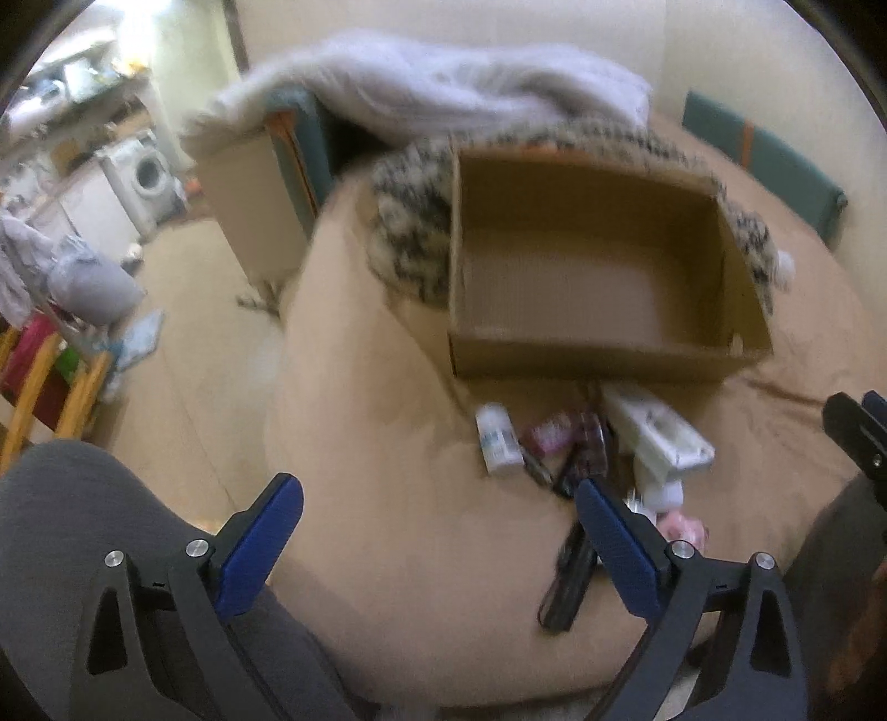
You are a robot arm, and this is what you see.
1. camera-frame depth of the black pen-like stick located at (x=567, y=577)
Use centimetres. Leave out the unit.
17.1
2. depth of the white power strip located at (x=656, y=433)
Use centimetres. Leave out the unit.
17.7
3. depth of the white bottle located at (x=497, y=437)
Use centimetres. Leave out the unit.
22.3
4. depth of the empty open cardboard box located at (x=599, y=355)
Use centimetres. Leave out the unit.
20.2
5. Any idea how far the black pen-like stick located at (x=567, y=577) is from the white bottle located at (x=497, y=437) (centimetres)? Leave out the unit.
10.4
